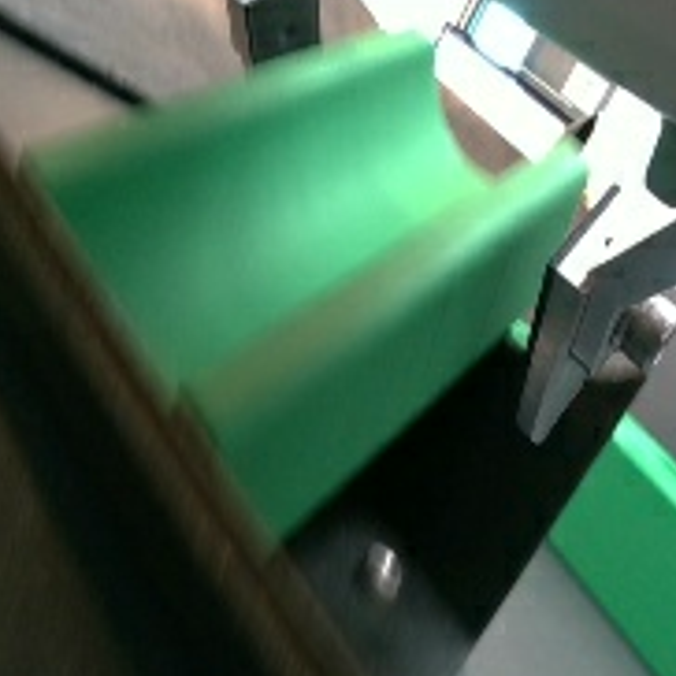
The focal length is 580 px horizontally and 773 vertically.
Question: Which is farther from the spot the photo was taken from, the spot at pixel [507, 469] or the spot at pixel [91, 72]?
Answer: The spot at pixel [91, 72]

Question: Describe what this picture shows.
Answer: A close-up, slightly blurry view shows a green block with a curved channel along its top, next to a black surface and metal gripper fingers.

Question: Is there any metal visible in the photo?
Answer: Yes, there is metal visible in the photo.

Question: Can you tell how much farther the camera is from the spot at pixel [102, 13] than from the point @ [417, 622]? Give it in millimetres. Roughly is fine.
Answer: 188 millimeters

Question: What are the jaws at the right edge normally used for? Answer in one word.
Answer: Gripping

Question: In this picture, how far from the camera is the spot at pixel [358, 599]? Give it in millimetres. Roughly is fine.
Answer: 129 millimeters

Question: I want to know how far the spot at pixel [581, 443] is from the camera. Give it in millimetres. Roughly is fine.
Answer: 135 millimeters

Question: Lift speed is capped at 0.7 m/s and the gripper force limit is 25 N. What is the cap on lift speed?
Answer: 0.7 m/s

